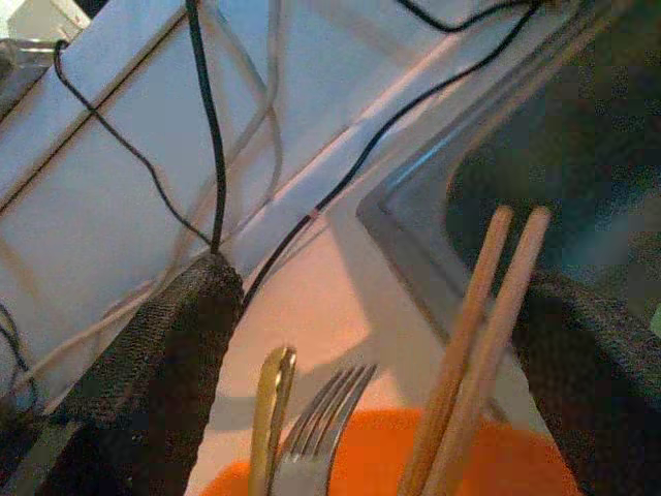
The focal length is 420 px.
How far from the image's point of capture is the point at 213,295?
0.288 feet

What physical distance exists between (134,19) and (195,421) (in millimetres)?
340

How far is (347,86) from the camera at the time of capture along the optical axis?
382 mm

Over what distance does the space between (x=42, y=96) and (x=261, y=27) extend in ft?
0.594

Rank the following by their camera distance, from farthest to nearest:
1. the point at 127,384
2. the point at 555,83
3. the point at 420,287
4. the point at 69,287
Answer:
the point at 69,287, the point at 555,83, the point at 420,287, the point at 127,384

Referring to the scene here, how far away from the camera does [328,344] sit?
0.281 meters

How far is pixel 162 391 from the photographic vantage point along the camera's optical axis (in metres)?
0.067

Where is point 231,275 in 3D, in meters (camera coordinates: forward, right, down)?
(0.100, -0.024, 0.007)

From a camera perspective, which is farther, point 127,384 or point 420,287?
point 420,287

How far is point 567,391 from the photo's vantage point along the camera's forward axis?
0.076 m

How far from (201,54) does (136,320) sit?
27.6cm

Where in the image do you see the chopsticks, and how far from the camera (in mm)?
(490, 349), 90 mm

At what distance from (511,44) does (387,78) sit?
0.114 meters

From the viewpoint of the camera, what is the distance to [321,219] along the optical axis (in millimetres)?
406

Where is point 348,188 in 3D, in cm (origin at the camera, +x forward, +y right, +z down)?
(41.0, 1.6, -5.8)

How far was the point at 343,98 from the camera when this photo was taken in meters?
0.387

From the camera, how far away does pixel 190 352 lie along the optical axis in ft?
0.250

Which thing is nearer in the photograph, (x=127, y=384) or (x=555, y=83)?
(x=127, y=384)
